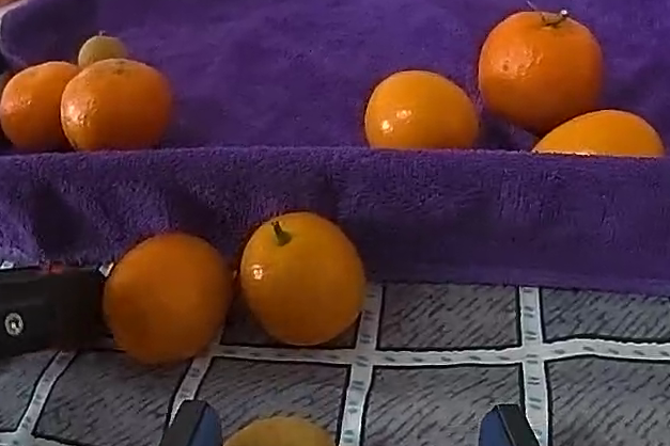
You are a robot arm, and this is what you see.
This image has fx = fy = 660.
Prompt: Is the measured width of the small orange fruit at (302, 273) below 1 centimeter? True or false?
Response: false

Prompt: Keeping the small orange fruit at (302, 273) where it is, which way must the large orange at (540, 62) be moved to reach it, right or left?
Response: left

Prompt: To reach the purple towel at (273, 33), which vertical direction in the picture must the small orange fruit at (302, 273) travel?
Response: up

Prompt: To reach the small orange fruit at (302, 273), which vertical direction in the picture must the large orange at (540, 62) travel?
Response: down

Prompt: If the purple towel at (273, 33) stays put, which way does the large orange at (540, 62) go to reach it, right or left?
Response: left

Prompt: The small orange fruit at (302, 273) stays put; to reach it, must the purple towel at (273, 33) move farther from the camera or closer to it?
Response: closer

